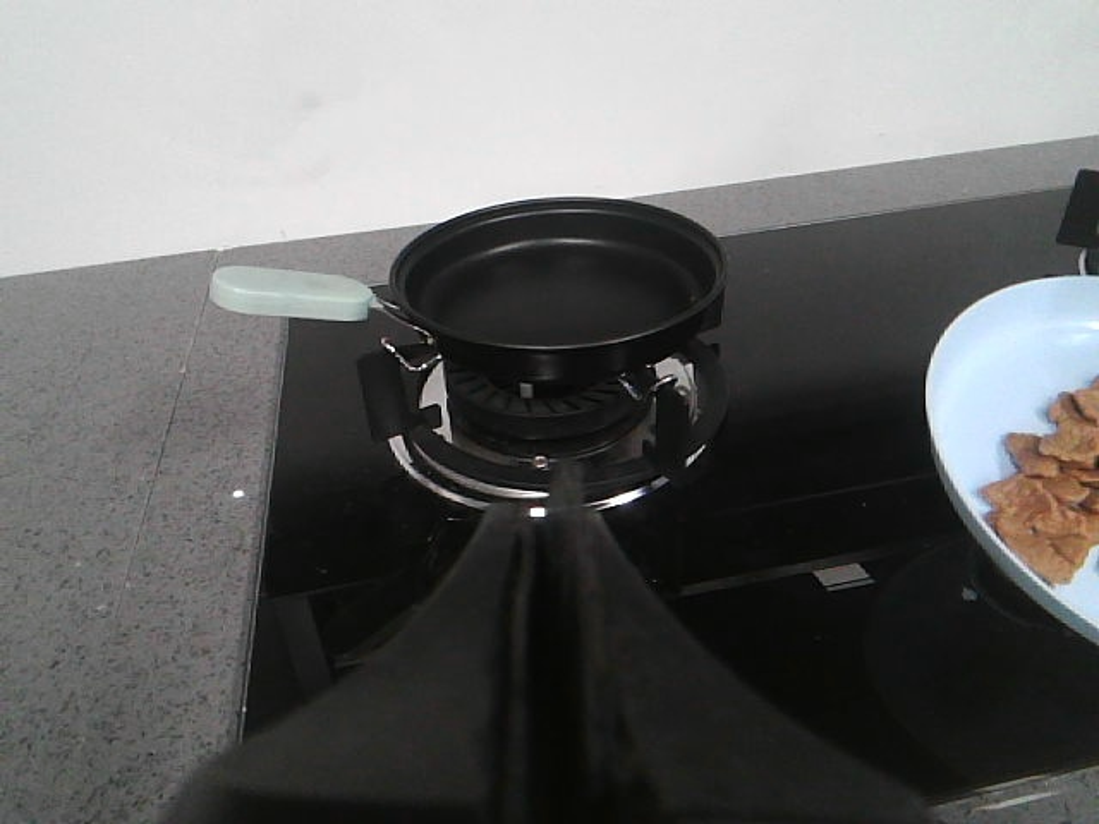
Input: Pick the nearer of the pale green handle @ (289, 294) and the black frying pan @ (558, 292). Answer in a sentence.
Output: In the comparison between the pale green handle @ (289, 294) and the black frying pan @ (558, 292), the closer to the camera is the pale green handle.
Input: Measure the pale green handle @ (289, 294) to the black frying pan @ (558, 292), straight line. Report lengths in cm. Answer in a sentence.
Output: A straight line from the pale green handle @ (289, 294) to the black frying pan @ (558, 292) would be 15.5 centimetres long.
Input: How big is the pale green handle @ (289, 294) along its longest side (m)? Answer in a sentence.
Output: The longest measurement of the pale green handle @ (289, 294) is around 0.065 metres.
